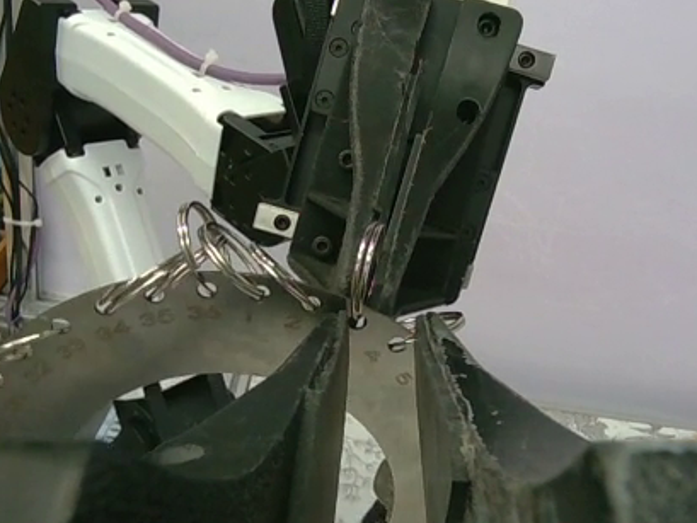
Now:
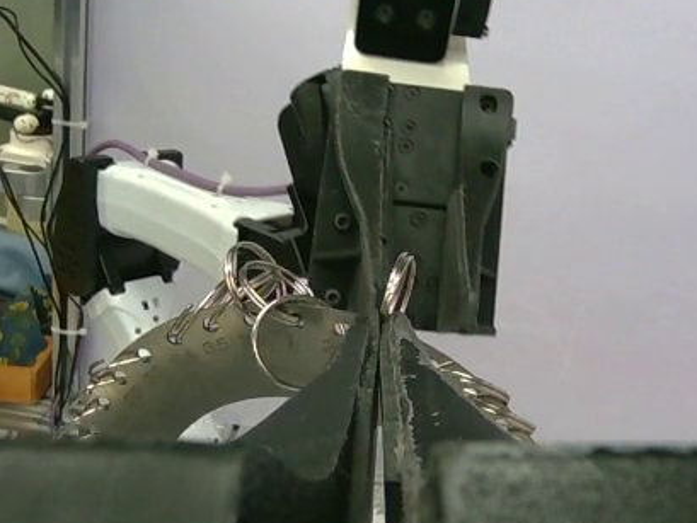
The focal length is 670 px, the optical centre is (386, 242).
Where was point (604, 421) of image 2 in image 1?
[579, 319]
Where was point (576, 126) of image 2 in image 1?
[564, 4]
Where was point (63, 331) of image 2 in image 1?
[17, 222]
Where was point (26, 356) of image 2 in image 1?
out of view
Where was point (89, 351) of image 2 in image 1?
[46, 238]
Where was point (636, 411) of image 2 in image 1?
[612, 309]
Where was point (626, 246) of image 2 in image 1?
[610, 136]
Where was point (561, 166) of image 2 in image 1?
[546, 47]
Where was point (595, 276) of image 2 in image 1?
[577, 168]
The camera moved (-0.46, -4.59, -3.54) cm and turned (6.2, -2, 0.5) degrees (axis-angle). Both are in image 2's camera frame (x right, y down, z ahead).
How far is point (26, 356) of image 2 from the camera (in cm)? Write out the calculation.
Same point in image 1: out of view, so can't triangulate
Depth ≈ 87.0 cm
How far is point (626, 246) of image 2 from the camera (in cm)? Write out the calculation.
Same point in image 1: (610, 136)
Lens distortion: small
With the camera's turn undone = (610, 136) rotated by (-6.2, 2, -0.5) degrees = (633, 206)
Shift in y = 206 - 246 = -40 px
Pixels from centre = 206 - 242 = -36 px
Depth = (focal length * move down - pixels from centre * move ahead) / shift = (670 * (-4.59) - (-36) * (-3.54)) / (-40) = (-3075.3 - 127.44) / (-40) = -3202.74 / (-40) = 80.1 cm
